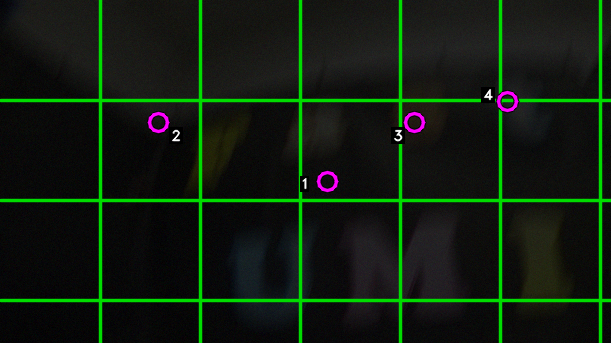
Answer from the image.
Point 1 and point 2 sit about 1.55 m from each other.
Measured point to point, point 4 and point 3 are 0.41 m apart.
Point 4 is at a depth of 1.22 m.
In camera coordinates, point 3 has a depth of 1.30 m.
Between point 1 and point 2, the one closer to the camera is point 1.
